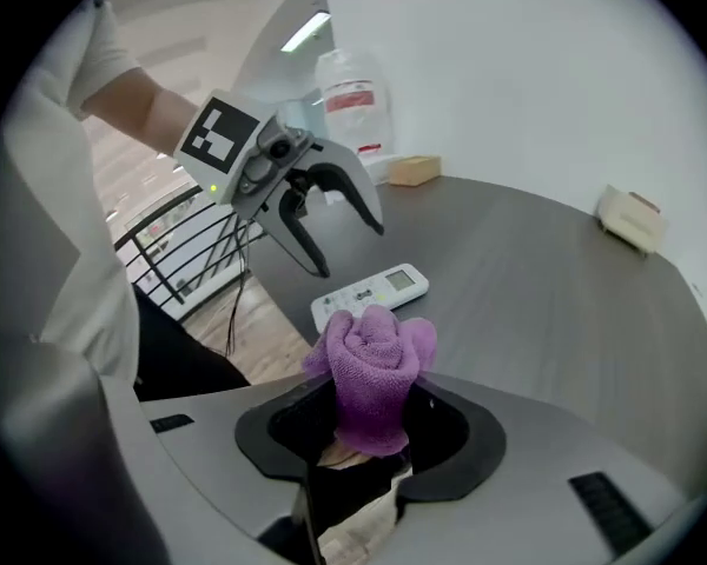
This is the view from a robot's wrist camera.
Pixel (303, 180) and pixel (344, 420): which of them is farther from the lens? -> pixel (303, 180)
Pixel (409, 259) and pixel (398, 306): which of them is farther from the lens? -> pixel (409, 259)
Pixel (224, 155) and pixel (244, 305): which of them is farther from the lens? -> pixel (244, 305)
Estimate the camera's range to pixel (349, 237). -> ~34 centimeters
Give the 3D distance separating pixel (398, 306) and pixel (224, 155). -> ~22 centimeters
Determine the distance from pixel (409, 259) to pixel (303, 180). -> ~18 centimeters
